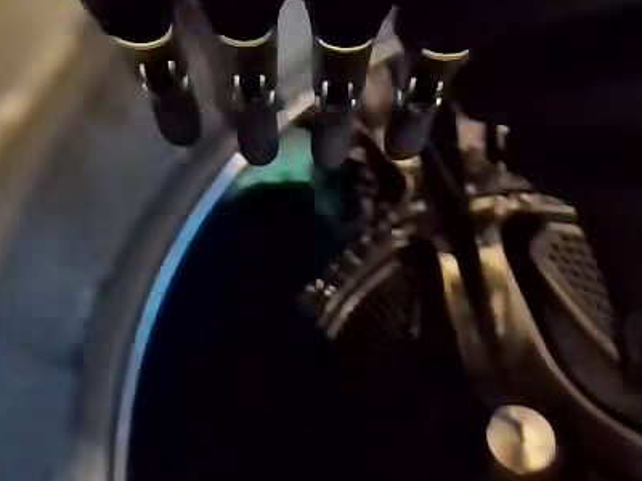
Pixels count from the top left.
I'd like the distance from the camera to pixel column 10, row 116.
It's roughly 14 centimetres from the lens.
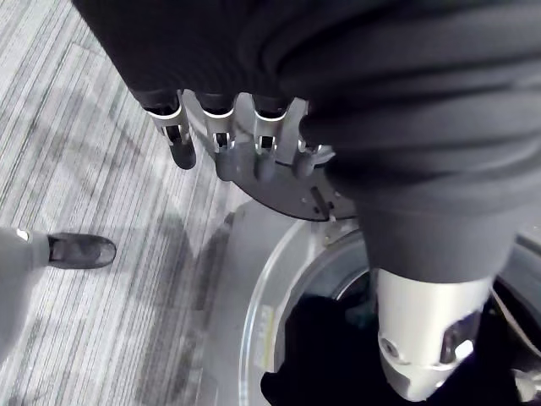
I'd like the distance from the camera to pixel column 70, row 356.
It's roughly 47 centimetres from the lens.
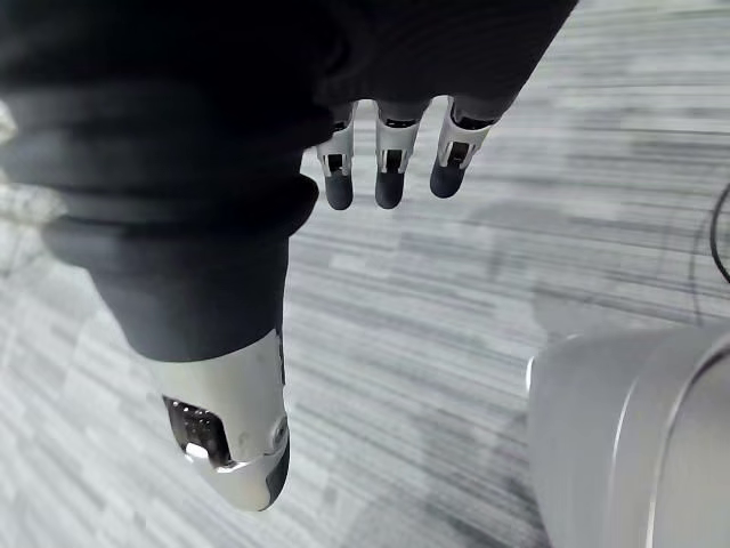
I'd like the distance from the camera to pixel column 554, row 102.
It's roughly 64 centimetres from the lens.
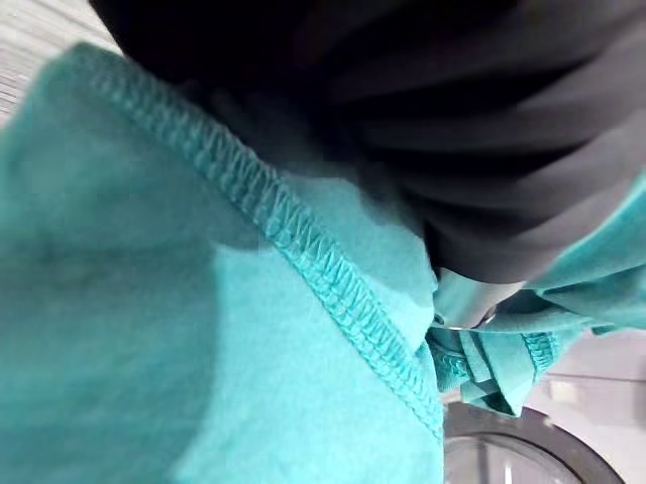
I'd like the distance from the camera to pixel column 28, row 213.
It's roughly 5 centimetres from the lens.
